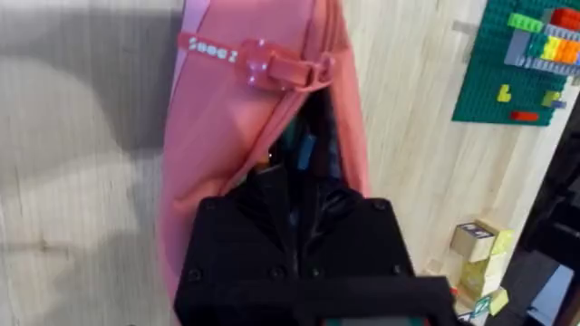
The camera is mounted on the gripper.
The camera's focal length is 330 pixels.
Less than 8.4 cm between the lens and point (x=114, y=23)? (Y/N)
N.
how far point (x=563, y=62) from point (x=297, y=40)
23.4 cm.
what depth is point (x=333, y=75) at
16.3 cm.
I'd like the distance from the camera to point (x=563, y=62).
26.2 cm.
